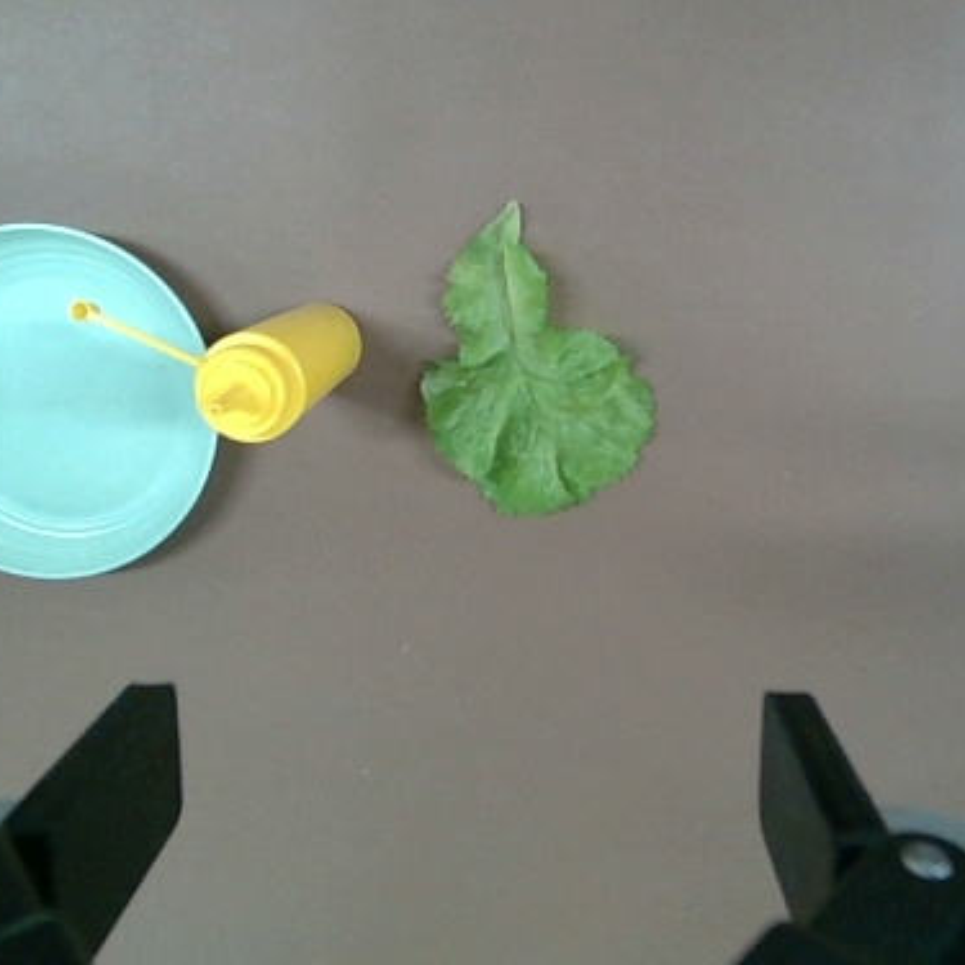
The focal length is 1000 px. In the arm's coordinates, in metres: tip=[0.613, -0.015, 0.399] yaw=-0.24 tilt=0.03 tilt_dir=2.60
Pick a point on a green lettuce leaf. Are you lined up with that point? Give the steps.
Green lettuce leaf: pixel (541, 410)
Where the gripper would land: (538, 384)
Offset right in the image ~ 0.001 m
Offset up in the image ~ -0.014 m
Image right, in the arm's axes = (cos(yaw), sin(yaw)) = (cos(-0.24), sin(-0.24)) = (0.971, -0.238)
Image up, in the arm's axes = (-sin(yaw), cos(yaw)) = (0.238, 0.971)
Move = offset right * image right + offset up * image up = 0.001 * (0.971, -0.238) + (-0.014) * (0.238, 0.971) = (-0.002, -0.014) m
Target = tip + move = (0.613, -0.015) + (-0.002, -0.014) = (0.611, -0.029) m
Distance to move = sqrt((-0.002)**2 + (-0.014)**2) = 0.014 m
Lined up (within 0.02 m)? 0.014 < 0.02, so yes
